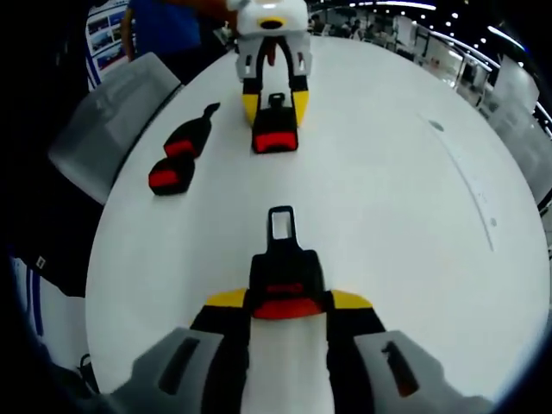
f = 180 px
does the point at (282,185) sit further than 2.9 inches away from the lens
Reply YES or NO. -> YES
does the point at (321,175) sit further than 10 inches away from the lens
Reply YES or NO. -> NO
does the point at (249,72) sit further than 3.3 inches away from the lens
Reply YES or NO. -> YES
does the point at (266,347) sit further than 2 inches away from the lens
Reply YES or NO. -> YES
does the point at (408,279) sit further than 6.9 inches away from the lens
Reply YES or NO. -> NO
